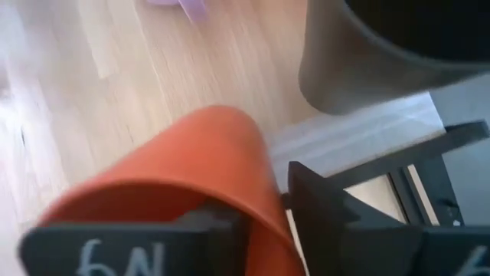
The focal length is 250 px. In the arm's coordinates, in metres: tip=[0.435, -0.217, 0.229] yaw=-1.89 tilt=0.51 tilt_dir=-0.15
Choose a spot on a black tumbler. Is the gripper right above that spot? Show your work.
Black tumbler: at (392, 48)
Going straight down, the gripper lands at: (268, 176)
Gap right in the picture ≈ 0.033 m
Gap up in the picture ≈ 0.036 m
Picture right, in the arm's axes = (cos(yaw), sin(yaw)) = (cos(-1.89), sin(-1.89)) = (-0.314, -0.949)
Picture up, in the arm's axes = (-sin(yaw), cos(yaw)) = (0.949, -0.314)
Move = gap right × picture right + gap up × picture up = 0.033 × (-0.314, -0.949) + 0.036 × (0.949, -0.314) = (0.024, -0.043) m
Target = tip + move = (0.435, -0.217) + (0.024, -0.043) = (0.459, -0.260) m
Length of the move = √(0.024² + (-0.043)²) = 0.049 m
Lined up (within 0.02 m)? 0.049 ≥ 0.02, so no
